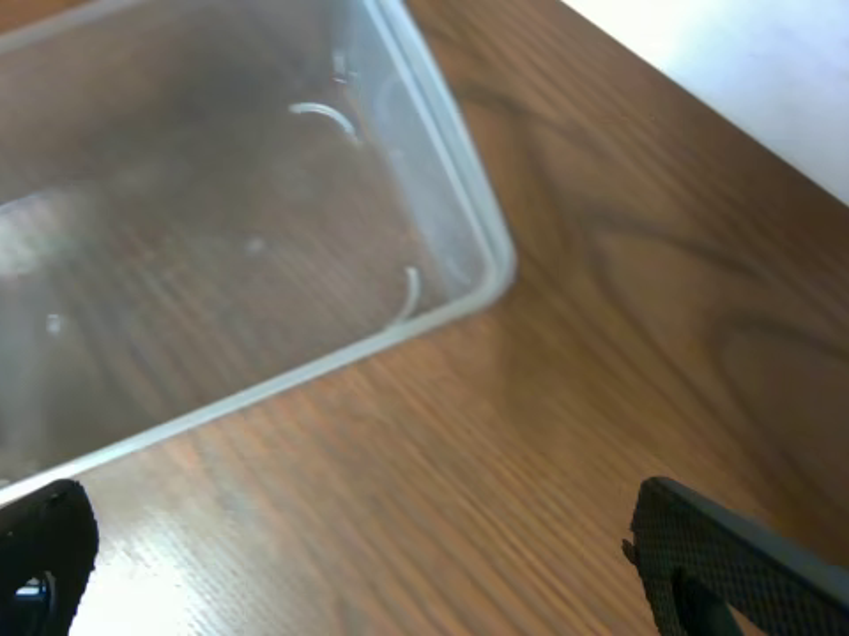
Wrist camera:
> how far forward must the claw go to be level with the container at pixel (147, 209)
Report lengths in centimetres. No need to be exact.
25
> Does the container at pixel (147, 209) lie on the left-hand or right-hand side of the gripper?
left
